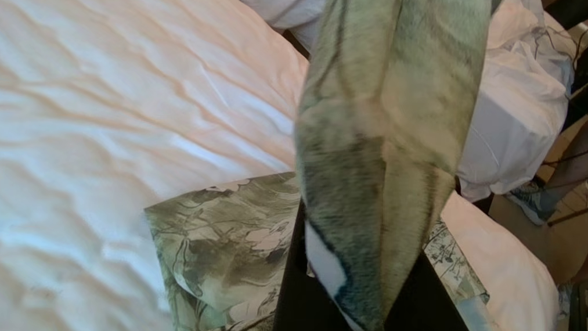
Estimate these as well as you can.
closer one? pixel (179, 227) / pixel (493, 256)
pixel (179, 227)
please estimate depth for pixel (134, 14)
I need it in centimeters.
53.1
From the camera's point of view, which is nearer: pixel (74, 58) or pixel (522, 64)?
pixel (74, 58)
Please determine how far apart pixel (134, 14) and pixel (522, 64) are. I need it in centimeters.
93.0
Report the point-to-point distance between pixel (493, 256) and pixel (278, 23). I need it in centimeters.
73.9
Answer this for the image: pixel (278, 23) closer to the camera than pixel (501, 244)? Yes or no?
No
How far are pixel (74, 58) and pixel (179, 227) from each other (centimeters)?
25.7
